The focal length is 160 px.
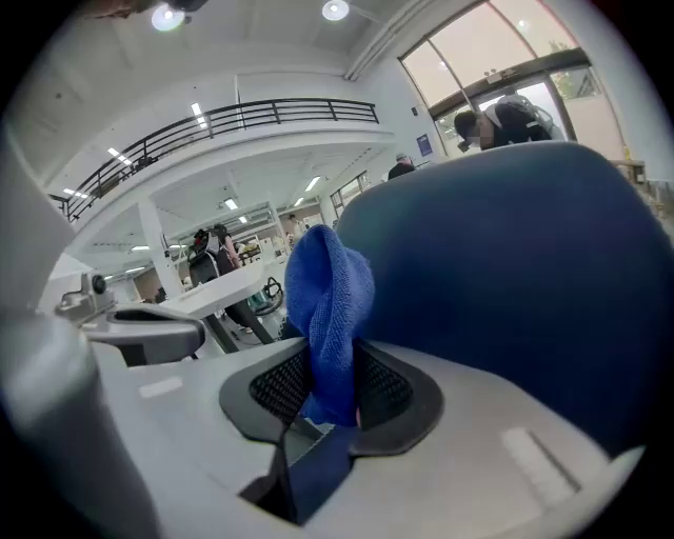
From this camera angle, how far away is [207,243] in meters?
1.271

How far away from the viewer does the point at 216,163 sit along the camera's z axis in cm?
195.2

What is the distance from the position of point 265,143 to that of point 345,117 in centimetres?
219.9

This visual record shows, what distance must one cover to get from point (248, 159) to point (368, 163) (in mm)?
3639

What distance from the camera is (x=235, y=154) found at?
205.2cm

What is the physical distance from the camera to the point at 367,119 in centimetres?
322.3

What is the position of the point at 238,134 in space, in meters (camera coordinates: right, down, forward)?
(-1.609, -2.158, 1.948)

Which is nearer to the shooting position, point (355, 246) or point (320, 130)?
point (355, 246)

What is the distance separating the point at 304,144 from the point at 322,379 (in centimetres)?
337.0

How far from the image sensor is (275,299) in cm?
238.4

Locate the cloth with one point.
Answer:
(329, 306)

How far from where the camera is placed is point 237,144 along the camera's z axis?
2025 millimetres

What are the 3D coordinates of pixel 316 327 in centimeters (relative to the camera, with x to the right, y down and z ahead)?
(-1.0, 3.3, 7.8)

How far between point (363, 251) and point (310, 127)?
3430mm

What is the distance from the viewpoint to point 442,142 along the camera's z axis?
259.2 centimetres

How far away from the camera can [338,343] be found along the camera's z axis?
0.076m

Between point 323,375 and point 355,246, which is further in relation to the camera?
point 355,246

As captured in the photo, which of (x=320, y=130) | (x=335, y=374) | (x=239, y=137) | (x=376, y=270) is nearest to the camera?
(x=335, y=374)
